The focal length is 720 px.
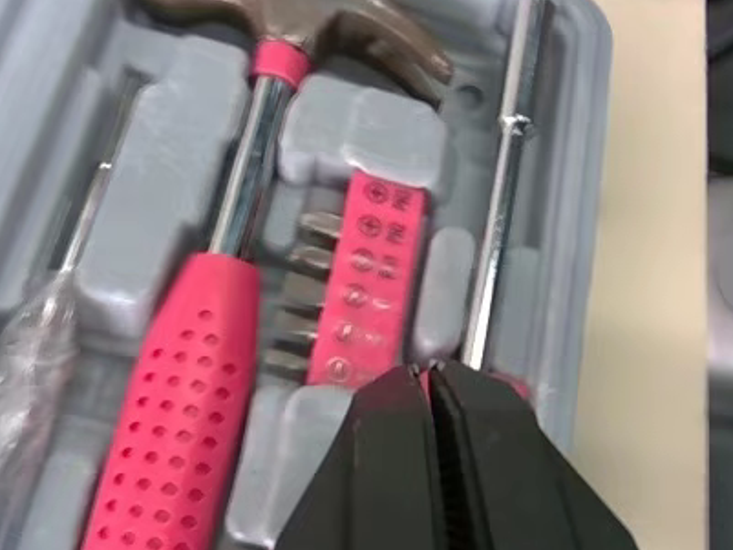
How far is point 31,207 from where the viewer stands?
0.14 metres

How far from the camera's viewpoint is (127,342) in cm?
13.7

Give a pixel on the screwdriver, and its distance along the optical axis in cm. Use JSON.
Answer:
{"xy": [499, 200], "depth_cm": 15.6}

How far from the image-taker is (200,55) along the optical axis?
158 millimetres

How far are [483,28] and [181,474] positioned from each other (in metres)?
0.12

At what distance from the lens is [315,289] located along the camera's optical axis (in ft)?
0.47

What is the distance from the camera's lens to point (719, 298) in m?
0.27

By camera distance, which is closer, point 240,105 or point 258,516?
point 258,516

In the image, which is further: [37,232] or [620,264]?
[620,264]

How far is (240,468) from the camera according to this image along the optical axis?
0.417ft

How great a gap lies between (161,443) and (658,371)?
4.22 inches

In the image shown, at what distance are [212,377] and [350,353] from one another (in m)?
0.03

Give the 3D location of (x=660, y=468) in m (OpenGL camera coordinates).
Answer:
(0.063, -0.042, -0.150)

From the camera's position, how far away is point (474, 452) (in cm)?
6.9

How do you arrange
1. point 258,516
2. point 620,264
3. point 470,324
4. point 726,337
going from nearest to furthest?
1. point 258,516
2. point 470,324
3. point 620,264
4. point 726,337

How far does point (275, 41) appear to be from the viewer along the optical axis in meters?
0.16

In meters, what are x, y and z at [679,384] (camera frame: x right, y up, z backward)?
(0.070, -0.025, -0.157)

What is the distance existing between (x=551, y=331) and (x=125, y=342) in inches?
3.28
